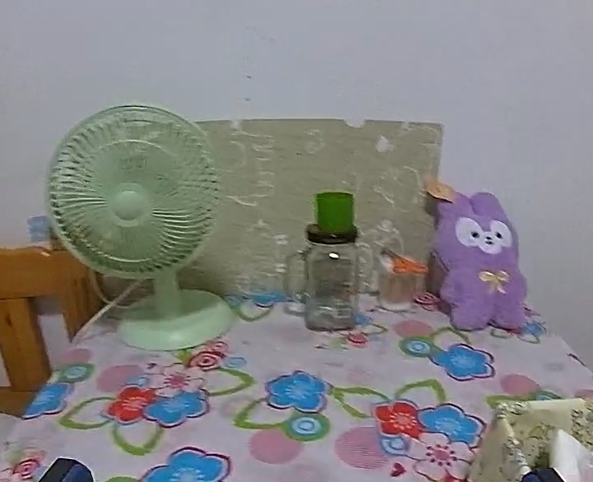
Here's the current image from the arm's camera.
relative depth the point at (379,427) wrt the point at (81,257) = -10.4 cm
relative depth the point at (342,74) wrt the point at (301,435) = 26.1 cm
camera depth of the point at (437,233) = 75.8 cm
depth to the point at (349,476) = 41.7 cm
